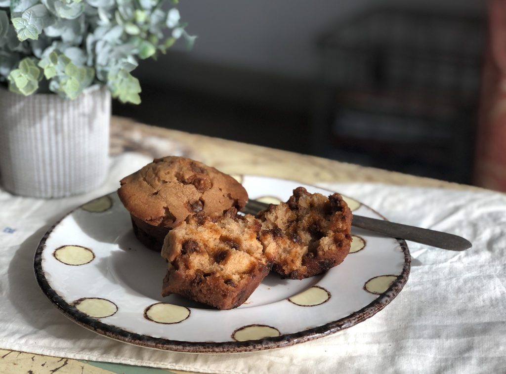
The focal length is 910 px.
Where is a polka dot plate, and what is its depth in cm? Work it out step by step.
Pixel: (174, 322)
Edge pixels: (37, 276), (397, 292)
Apparent span = √((397 - 37)² + (292 - 276)²) = 360 px
True span ≈ 19.2 cm
Distance from the camera = focal length · true span / apparent span = 910 · 19.2 / 360 = 48.5 cm
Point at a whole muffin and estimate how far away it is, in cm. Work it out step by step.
Pixel: (175, 195)
Edge pixels: (125, 206), (238, 182)
Apparent span = √((238 - 125)² + (206 - 182)²) = 116 px
True span ≈ 6.9 cm
Distance from the camera = focal length · true span / apparent span = 910 · 6.9 / 116 = 54.1 cm
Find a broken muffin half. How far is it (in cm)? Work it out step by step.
Pixel: (215, 258)
Edge pixels: (168, 268), (262, 249)
Apparent span = √((262 - 168)² + (268 - 249)²) = 96 px
True span ≈ 5.0 cm
Distance from the camera = focal length · true span / apparent span = 910 · 5.0 / 96 = 47.4 cm
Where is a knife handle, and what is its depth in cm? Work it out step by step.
Pixel: (413, 233)
Edge pixels: (353, 221), (471, 246)
Apparent span = √((471 - 353)² + (246 - 221)²) = 121 px
True span ≈ 7.2 cm
Distance from the camera = focal length · true span / apparent span = 910 · 7.2 / 121 = 54.1 cm
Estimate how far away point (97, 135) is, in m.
0.62
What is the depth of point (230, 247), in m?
0.48
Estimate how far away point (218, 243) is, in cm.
48.8
